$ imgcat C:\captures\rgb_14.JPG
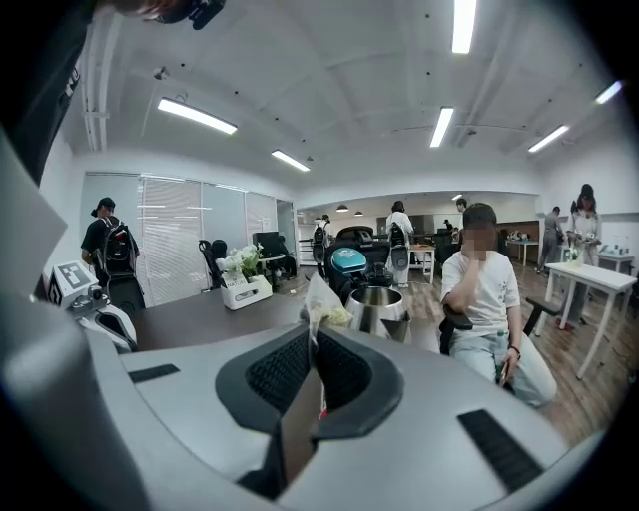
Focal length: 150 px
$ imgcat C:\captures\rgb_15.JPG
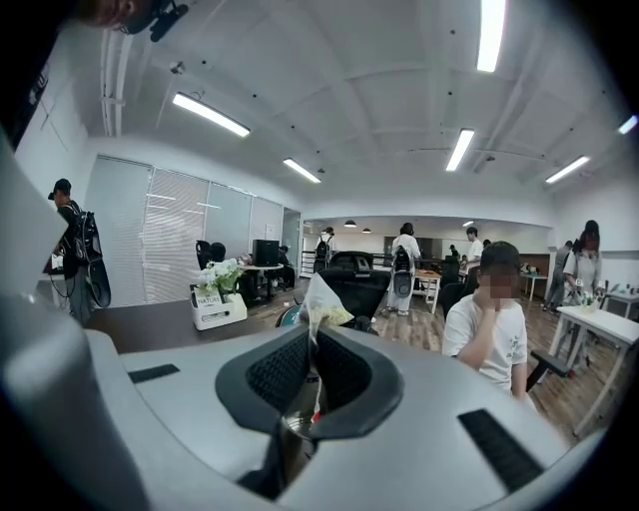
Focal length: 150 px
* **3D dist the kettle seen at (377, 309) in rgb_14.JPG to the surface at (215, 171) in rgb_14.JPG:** 3.84 meters
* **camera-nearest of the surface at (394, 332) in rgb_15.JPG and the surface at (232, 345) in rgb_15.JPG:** the surface at (232, 345) in rgb_15.JPG
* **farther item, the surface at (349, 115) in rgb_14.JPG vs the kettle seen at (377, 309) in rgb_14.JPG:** the surface at (349, 115) in rgb_14.JPG
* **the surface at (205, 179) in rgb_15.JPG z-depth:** 2.43 meters
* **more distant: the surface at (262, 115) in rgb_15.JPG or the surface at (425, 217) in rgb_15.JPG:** the surface at (425, 217) in rgb_15.JPG
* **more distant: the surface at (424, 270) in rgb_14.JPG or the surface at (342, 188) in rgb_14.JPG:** the surface at (342, 188) in rgb_14.JPG
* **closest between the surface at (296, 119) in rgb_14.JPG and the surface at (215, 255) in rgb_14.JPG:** the surface at (215, 255) in rgb_14.JPG
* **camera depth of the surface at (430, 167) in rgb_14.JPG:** 3.16 meters
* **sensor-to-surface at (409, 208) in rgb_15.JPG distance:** 3.58 meters
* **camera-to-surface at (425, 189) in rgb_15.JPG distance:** 3.31 meters
